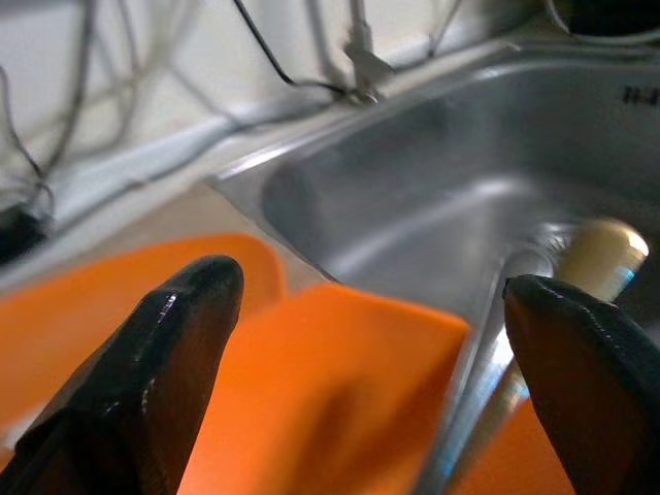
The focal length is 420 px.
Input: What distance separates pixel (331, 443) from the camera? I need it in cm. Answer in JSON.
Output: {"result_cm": 16.1}
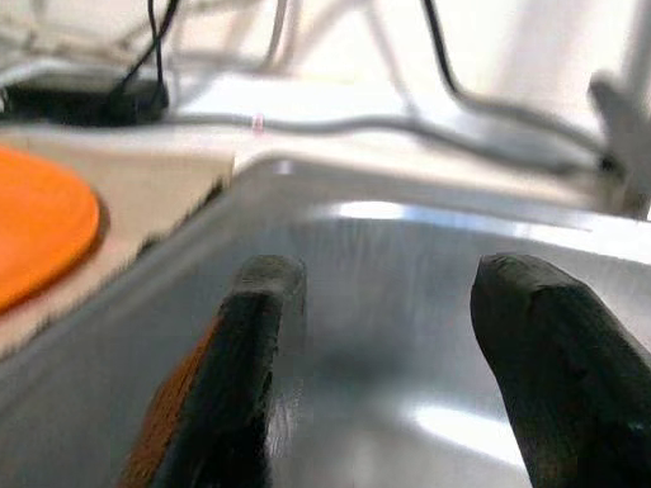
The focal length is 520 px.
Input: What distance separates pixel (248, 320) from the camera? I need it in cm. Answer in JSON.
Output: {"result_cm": 7.4}
